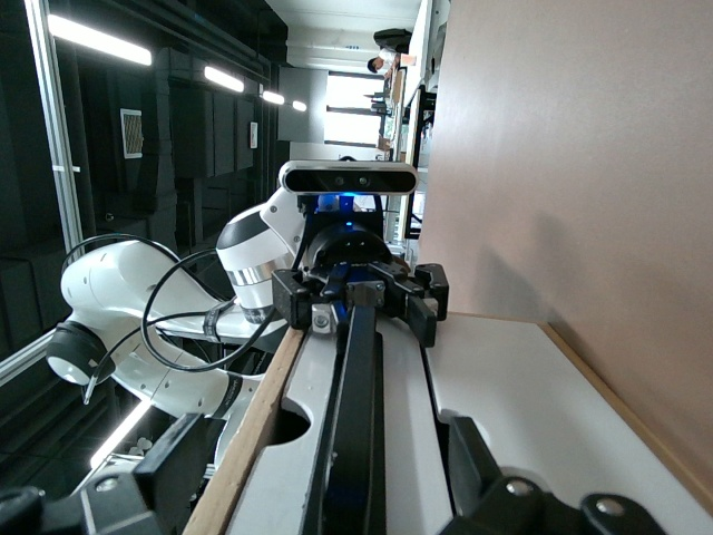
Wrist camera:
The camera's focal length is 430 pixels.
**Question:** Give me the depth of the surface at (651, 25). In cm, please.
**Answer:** ~26.2 centimeters

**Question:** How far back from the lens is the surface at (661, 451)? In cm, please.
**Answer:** ~20.0 centimeters

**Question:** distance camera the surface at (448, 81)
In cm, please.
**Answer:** ~110.2 centimeters

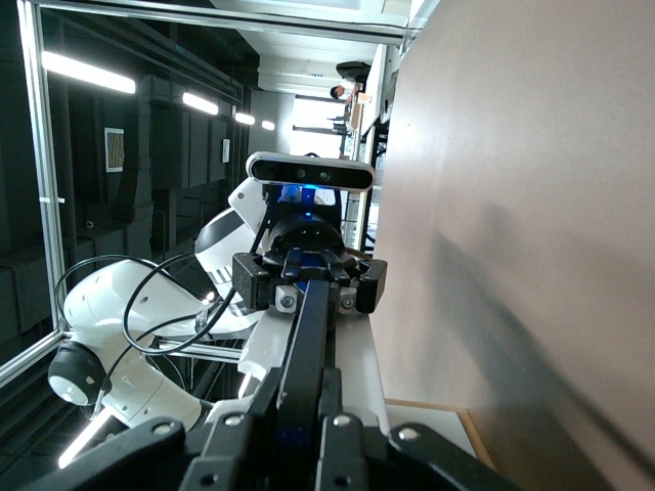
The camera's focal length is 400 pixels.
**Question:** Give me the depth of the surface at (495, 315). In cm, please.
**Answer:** ~35.4 centimeters

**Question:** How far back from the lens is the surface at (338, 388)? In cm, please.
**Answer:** ~14.2 centimeters

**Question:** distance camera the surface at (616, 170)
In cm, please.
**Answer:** ~21.8 centimeters

